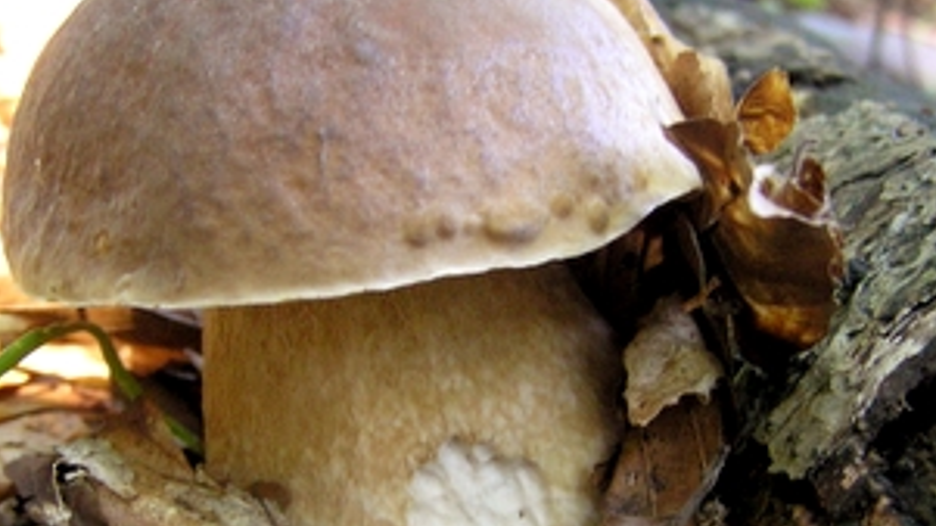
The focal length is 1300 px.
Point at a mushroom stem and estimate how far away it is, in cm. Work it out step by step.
Location: (421, 421)
Endpoints: (206, 409), (617, 437)
Apparent size = sqrt((617 - 206)^2 + (437 - 409)^2) = 412 px
Actual size ≈ 7.0 cm
Depth = focal length * actual size / apparent size = 1300 * 7.0 / 412 = 22.1 cm
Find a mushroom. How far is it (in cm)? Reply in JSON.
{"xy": [359, 225], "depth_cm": 17.8}
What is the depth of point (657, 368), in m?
0.223
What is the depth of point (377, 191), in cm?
17.9
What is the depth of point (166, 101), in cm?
18.6
